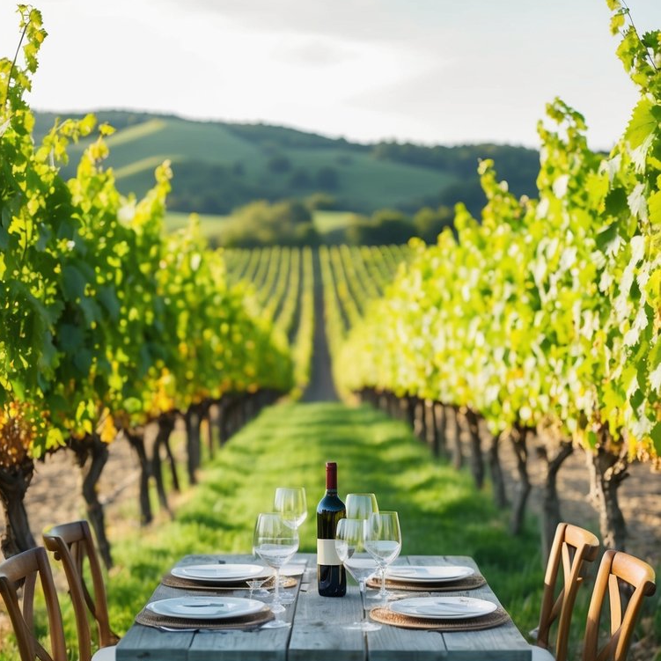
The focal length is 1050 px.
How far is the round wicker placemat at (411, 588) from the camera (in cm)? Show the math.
Edge pixels: (366, 586), (486, 582)
Physical size ≈ 37.5 cm
Size in pixels = √((486 - 366)² + (586 - 582)²) = 120 px
Depth = focal length × physical size / size in pixels = 1050 × 37.5 / 120 = 328.1 cm
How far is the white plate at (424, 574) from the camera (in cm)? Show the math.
Edge pixels: (385, 574), (475, 574)
Physical size ≈ 28.5 cm
Size in pixels = 475 - 385 = 90 px
Depth = focal length × physical size / size in pixels = 1050 × 28.5 / 90 = 332.5 cm
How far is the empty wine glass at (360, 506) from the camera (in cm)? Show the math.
Edge pixels: (345, 507), (378, 507)
Physical size ≈ 9.2 cm
Size in pixels = 378 - 345 = 33 px
Depth = focal length × physical size / size in pixels = 1050 × 9.2 / 33 = 292.7 cm
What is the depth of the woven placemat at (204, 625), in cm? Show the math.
Edge pixels: (134, 619), (266, 623)
Physical size ≈ 35.9 cm
Size in pixels = √((266 - 134)² + (623 - 619)²) = 132 px
Depth = focal length × physical size / size in pixels = 1050 × 35.9 / 132 = 285.6 cm
